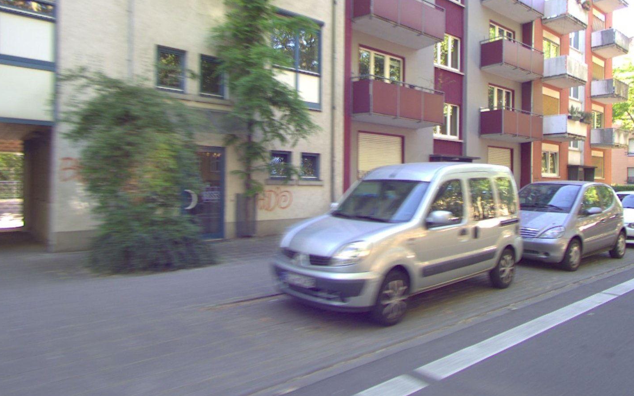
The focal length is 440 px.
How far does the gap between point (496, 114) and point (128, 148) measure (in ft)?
50.2

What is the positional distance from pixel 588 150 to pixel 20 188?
26.9 meters

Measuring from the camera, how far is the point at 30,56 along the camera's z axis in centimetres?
831

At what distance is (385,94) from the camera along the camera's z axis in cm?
1324

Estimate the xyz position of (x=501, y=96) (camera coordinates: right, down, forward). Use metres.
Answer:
(8.56, -4.53, 20.05)

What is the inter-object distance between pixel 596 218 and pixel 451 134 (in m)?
10.1

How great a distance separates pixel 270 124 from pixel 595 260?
7529 mm

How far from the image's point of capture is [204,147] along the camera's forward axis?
10.5 metres

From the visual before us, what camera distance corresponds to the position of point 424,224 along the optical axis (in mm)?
5002

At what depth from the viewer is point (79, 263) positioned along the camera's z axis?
292 inches

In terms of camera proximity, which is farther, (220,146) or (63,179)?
(220,146)

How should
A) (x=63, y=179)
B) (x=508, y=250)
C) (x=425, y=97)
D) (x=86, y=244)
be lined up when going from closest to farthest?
(x=508, y=250)
(x=86, y=244)
(x=63, y=179)
(x=425, y=97)

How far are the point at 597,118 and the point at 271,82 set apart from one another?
24.0 metres

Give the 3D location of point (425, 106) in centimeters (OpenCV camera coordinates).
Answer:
(363, -293, 1449)

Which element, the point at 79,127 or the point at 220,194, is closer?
the point at 79,127

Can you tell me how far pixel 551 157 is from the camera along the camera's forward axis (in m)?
22.1

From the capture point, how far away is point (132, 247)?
684 centimetres

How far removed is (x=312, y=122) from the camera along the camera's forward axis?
12373mm

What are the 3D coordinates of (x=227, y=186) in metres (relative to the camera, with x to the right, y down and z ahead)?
(-2.18, -0.28, 10.89)

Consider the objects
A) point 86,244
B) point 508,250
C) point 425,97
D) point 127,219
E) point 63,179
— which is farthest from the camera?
point 425,97

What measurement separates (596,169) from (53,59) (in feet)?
86.0

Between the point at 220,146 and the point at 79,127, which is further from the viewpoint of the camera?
the point at 220,146

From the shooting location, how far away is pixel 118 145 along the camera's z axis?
7.19 meters
